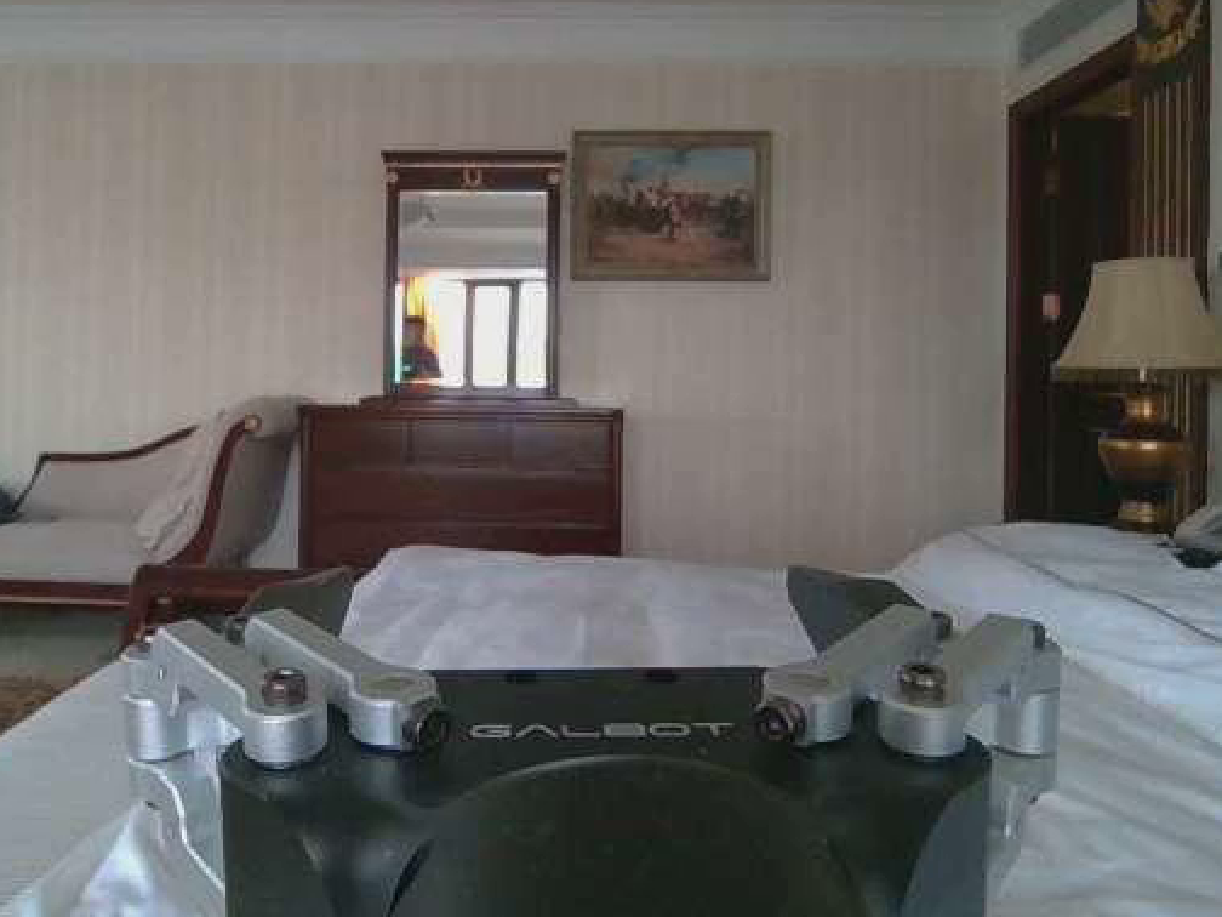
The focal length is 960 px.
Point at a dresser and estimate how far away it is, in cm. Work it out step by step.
Pixel: (461, 479)
Endpoints: (299, 480), (621, 480)
Span in the image = 621 − 299 = 322 px
True span ≈ 115.6 cm
Depth = focal length × true span ÷ span in the image = 960 × 115.6 ÷ 322 = 344.6 cm
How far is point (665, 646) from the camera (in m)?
1.29
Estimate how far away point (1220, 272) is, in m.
2.57
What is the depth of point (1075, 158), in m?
3.56
